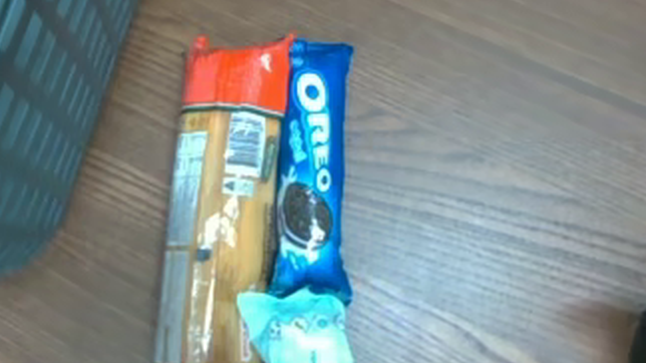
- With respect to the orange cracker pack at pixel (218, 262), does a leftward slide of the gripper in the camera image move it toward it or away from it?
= toward it
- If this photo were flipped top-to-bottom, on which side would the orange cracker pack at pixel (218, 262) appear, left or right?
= left
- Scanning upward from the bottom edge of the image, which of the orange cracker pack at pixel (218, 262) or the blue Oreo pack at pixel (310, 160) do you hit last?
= the blue Oreo pack
